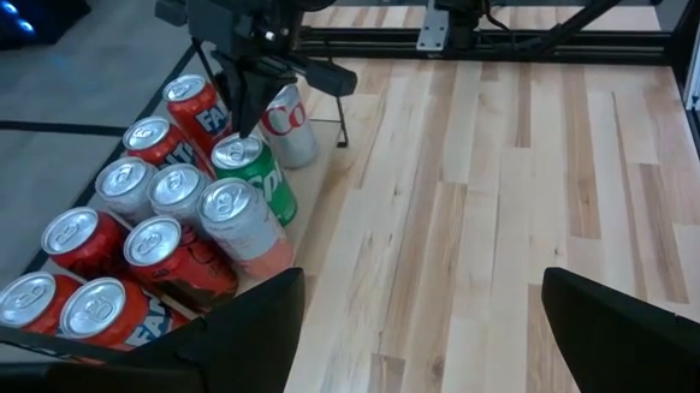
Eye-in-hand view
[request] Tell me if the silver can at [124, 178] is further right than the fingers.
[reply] no
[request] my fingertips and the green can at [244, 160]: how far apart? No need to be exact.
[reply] 35cm
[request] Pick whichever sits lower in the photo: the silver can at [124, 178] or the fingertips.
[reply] the fingertips
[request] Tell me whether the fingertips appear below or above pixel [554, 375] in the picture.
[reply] above
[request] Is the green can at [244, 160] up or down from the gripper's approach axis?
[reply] down
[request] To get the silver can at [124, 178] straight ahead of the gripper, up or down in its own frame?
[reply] down
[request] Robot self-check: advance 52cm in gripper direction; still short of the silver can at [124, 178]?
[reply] no
